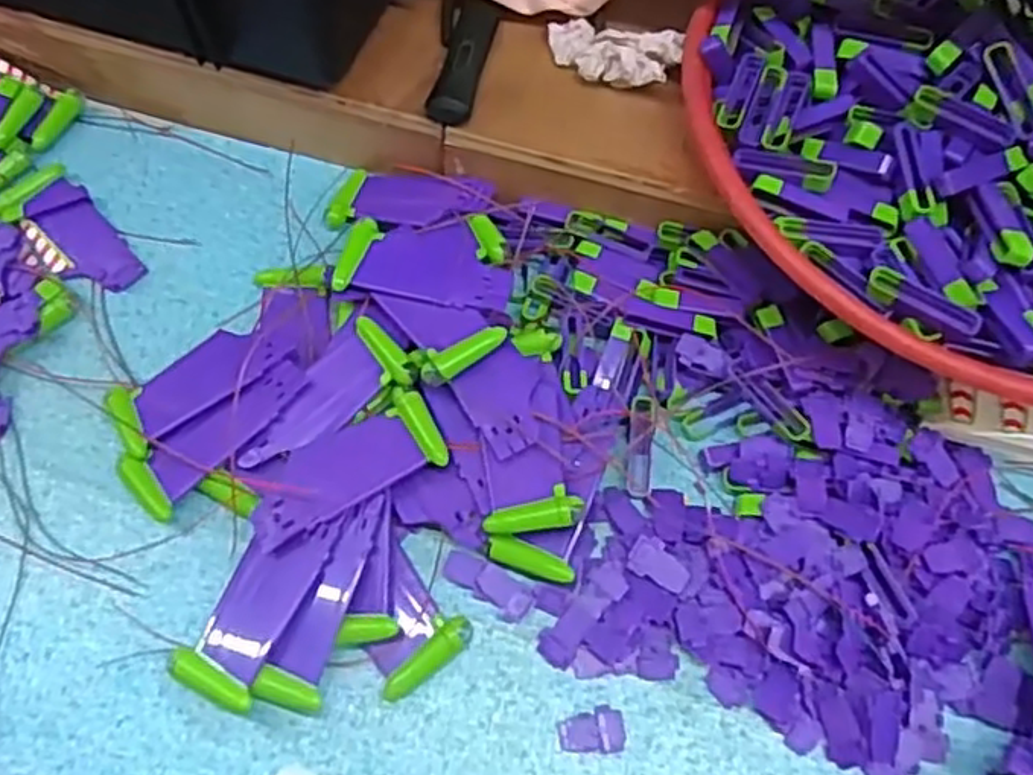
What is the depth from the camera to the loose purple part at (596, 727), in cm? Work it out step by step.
Edge pixels: (557, 730), (626, 730)
Physical span parallel to the image plane ≈ 2.8 cm
Span in pixels = 626 - 557 = 69 px
Focal length ≈ 890 px
Distance = focal length · physical span / span in pixels = 890 · 2.8 / 69 = 36.1 cm
